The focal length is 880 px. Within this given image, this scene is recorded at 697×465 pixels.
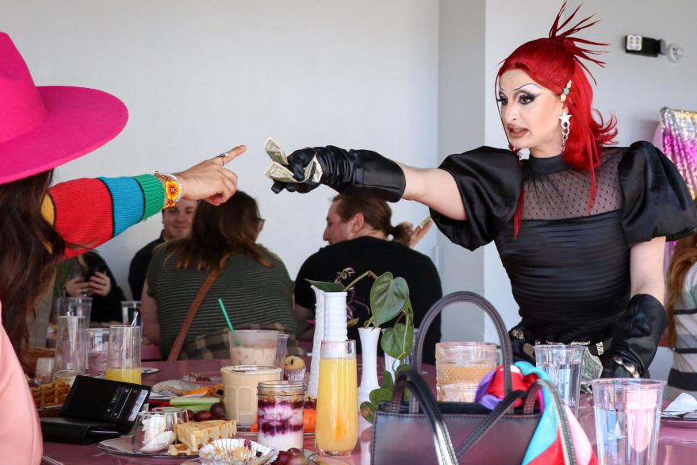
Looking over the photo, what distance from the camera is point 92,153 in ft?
14.2

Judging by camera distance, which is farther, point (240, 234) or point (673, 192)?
point (240, 234)

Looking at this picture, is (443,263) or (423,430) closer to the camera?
(423,430)

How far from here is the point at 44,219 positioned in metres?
1.21

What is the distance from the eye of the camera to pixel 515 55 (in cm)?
201

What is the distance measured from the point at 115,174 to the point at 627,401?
3.77 meters

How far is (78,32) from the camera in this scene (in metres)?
4.39

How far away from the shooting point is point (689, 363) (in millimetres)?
3095

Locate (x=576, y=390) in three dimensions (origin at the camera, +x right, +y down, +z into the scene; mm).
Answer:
(366, 255, 1415)

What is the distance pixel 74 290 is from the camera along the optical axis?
157 inches

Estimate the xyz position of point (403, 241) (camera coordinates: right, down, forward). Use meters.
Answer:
(0.24, 0.04, 3.77)

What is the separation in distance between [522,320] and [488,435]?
1294 millimetres

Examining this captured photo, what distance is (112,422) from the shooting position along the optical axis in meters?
1.47

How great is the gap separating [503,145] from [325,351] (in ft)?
11.6

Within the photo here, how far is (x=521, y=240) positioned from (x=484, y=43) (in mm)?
2855

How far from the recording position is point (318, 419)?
138 cm

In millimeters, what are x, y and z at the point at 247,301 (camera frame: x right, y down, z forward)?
(-349, 236, 3005)

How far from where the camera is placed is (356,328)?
311 centimetres

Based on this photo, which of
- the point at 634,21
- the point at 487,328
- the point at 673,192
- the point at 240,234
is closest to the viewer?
the point at 673,192

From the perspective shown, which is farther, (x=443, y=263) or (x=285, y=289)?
(x=443, y=263)

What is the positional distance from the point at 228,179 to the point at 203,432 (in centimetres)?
87

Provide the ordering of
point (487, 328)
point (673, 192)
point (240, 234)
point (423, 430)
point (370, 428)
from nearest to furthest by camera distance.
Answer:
point (423, 430)
point (370, 428)
point (673, 192)
point (240, 234)
point (487, 328)

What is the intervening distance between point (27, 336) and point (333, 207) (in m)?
2.52
